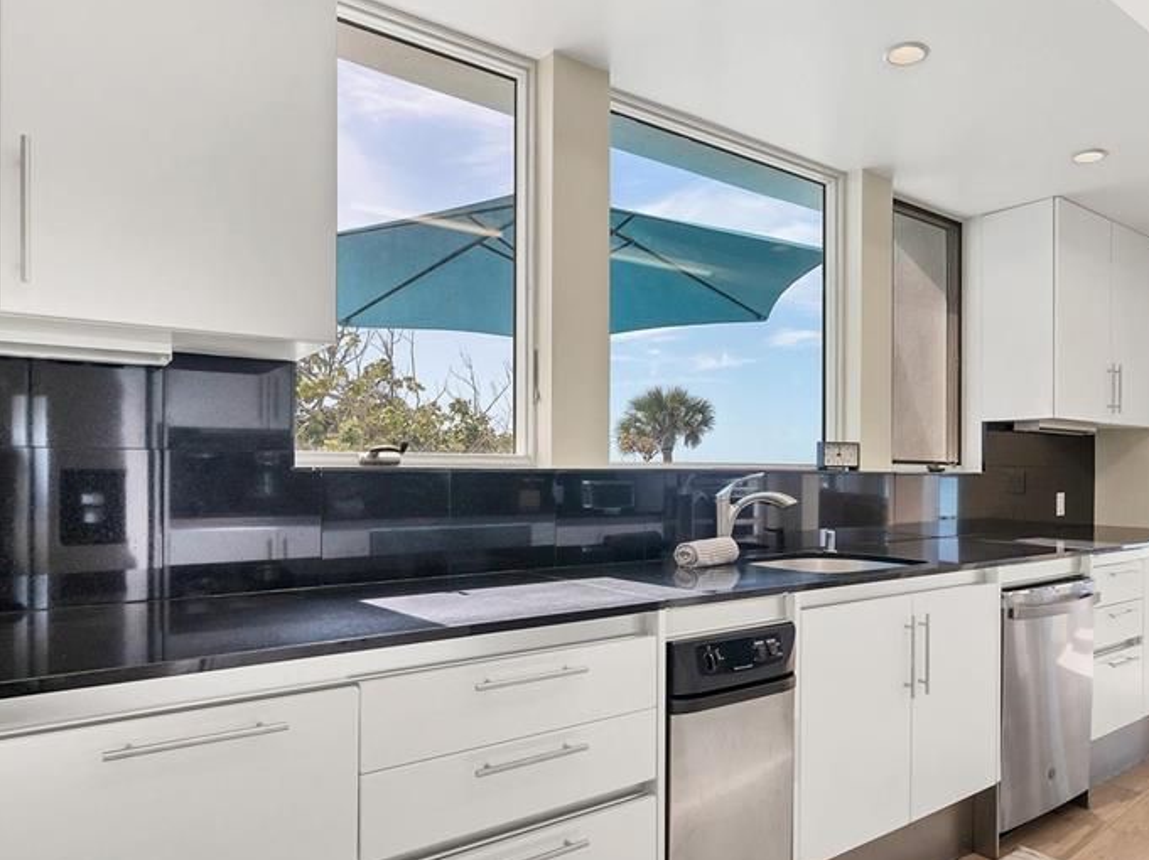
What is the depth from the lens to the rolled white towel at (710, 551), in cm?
240.2
